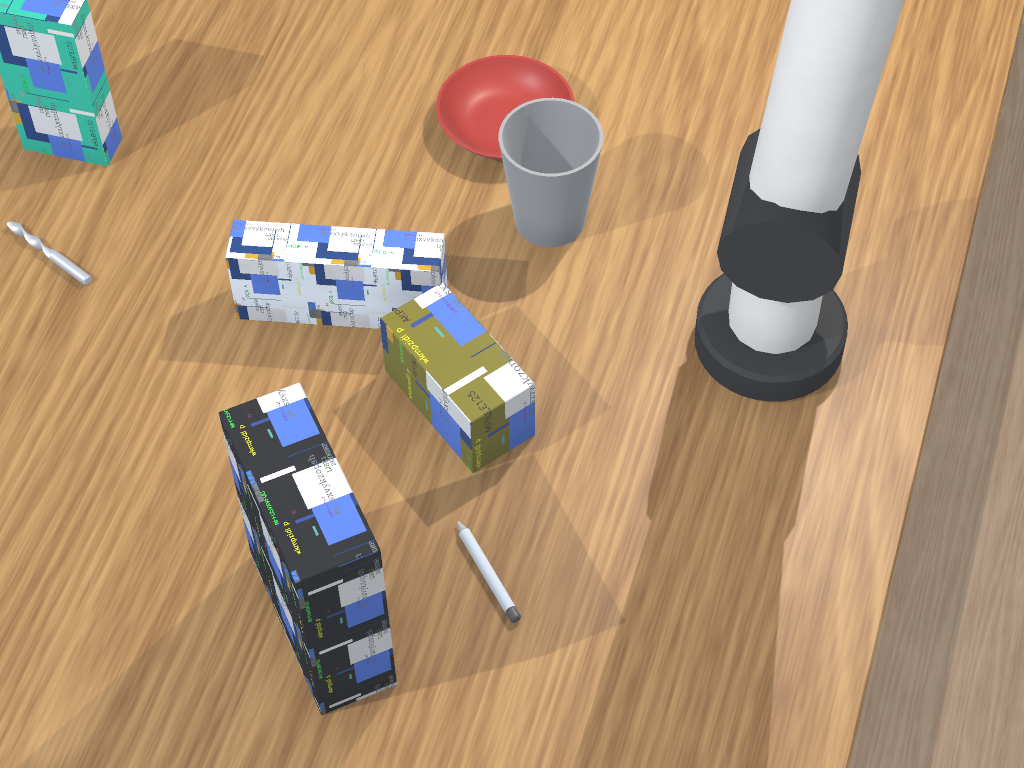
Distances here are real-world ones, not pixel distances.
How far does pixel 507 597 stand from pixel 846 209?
0.392 m

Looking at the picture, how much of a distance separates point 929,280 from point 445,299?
425mm

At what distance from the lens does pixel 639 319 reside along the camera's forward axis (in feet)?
5.602

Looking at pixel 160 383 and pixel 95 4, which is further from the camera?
pixel 95 4

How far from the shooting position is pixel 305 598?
4.447 ft

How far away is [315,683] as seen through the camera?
4.777ft

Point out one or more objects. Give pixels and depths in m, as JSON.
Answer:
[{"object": "box", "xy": [329, 271], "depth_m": 1.644}]

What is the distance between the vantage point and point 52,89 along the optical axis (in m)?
1.739

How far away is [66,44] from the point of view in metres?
1.685

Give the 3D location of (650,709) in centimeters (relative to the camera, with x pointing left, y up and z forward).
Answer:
(-10.3, -24.3, 150.1)

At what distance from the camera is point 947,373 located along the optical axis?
260.6 centimetres

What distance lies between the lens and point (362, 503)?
5.268 feet

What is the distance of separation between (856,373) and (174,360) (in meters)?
0.569

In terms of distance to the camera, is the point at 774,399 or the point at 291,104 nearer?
the point at 774,399

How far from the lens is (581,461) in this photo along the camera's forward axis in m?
1.627

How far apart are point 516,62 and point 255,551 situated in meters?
0.564

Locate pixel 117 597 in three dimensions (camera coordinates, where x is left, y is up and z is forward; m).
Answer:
(0.305, -0.165, 1.559)

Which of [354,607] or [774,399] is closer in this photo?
[354,607]
